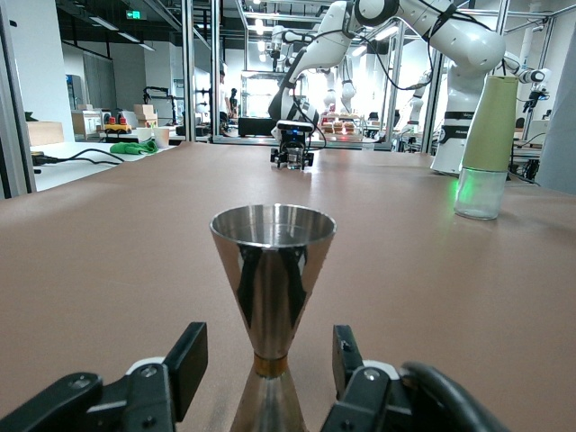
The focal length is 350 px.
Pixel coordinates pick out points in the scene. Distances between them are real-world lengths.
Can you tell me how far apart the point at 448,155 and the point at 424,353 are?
3.091 feet

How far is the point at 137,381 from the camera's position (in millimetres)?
109

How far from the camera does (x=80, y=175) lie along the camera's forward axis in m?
0.836

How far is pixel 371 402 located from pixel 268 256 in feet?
0.168

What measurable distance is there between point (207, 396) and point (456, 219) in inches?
20.46

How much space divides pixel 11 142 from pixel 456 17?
1029 millimetres

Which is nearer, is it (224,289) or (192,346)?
(192,346)

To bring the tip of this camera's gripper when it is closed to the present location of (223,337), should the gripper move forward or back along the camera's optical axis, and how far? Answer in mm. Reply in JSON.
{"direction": "forward", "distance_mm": 88}

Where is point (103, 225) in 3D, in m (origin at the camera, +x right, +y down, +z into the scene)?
(-0.257, 0.007, 0.475)

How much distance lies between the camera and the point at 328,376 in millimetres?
219

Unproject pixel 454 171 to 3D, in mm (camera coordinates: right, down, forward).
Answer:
(493, -147, 1049)

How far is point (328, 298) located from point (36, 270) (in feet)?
0.935

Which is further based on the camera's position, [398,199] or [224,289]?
[398,199]

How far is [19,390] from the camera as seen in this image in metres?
0.197

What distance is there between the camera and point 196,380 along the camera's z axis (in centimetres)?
14.4

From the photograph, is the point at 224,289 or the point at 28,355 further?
the point at 224,289

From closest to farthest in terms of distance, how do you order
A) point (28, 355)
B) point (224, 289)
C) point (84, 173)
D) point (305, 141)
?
point (28, 355)
point (224, 289)
point (84, 173)
point (305, 141)

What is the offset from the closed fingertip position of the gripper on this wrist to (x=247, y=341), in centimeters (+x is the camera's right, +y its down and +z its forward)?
(-2.1, 2.5, 8.4)

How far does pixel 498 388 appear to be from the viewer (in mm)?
214

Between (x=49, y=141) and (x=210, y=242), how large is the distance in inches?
60.06

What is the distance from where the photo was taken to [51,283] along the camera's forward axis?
1.031 ft

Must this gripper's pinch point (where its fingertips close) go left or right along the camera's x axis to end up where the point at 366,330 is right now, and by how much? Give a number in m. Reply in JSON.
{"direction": "right", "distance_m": 0.069}

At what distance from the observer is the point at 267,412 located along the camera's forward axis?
14.4 cm

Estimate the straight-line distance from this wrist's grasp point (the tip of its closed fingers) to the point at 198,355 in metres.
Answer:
0.034

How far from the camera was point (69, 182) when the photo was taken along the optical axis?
736mm

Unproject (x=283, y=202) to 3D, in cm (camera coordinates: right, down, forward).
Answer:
(-1.3, -3.4, 65.4)

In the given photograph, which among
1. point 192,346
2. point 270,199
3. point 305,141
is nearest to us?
point 192,346
